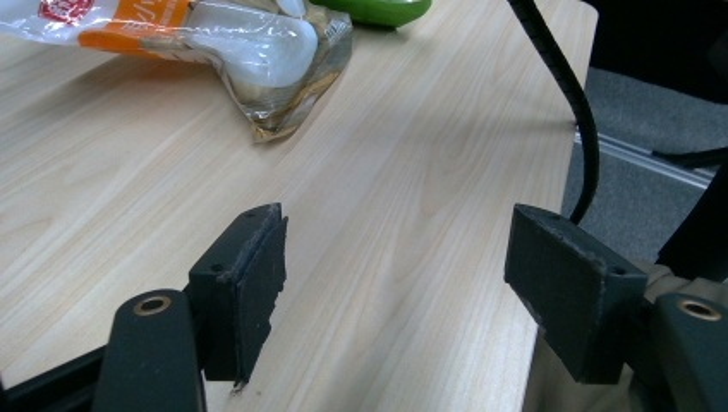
Which has the lower depth value, the point at (697, 361) or the point at (261, 81)? Answer: the point at (697, 361)
Camera distance of the orange-banded packet at (256, 52)? Answer: 228 millimeters
Where along the depth axis is the point at (601, 330), counting from the camera? Answer: 71 millimeters
Say which is more distant from the camera: the point at (222, 354) or the point at (598, 88). Answer: the point at (598, 88)
Tell me the distance from the viewpoint to the point at (548, 133). Answer: 259 millimeters
